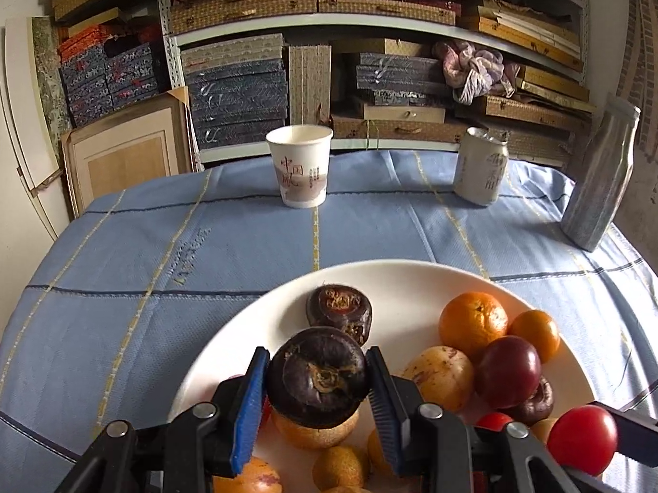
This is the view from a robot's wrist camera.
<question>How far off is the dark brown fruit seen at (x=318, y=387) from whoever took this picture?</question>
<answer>102 mm</answer>
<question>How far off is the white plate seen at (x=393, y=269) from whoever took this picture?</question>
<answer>206 mm</answer>
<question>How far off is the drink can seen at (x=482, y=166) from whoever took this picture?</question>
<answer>292 mm</answer>
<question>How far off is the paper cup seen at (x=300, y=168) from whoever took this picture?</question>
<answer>293 mm</answer>
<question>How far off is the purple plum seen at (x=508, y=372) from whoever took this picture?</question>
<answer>119 mm</answer>
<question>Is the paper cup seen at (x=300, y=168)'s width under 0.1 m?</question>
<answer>Yes</answer>
